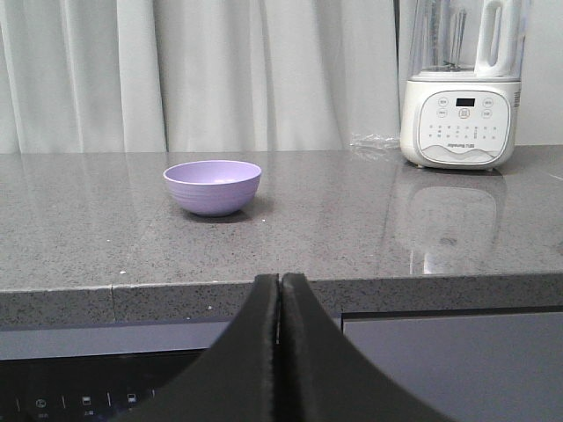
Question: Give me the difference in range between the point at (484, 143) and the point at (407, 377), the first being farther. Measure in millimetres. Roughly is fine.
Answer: Approximately 289 mm.

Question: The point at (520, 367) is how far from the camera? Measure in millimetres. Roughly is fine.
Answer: Approximately 494 mm.

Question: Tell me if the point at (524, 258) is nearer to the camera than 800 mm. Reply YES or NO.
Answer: YES.

